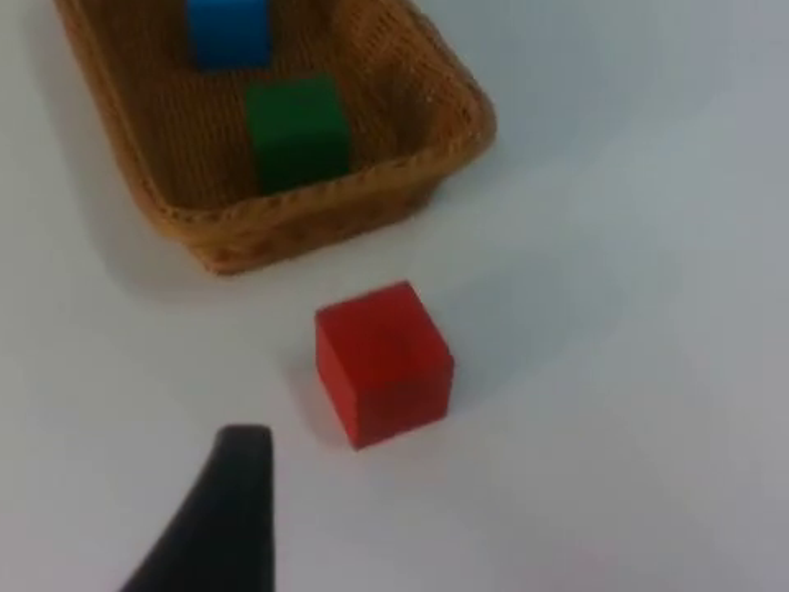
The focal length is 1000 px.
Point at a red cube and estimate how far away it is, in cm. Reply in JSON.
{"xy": [387, 364], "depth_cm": 44.9}
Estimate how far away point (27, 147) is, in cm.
62.3
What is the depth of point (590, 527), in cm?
44.5
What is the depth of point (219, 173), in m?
0.58
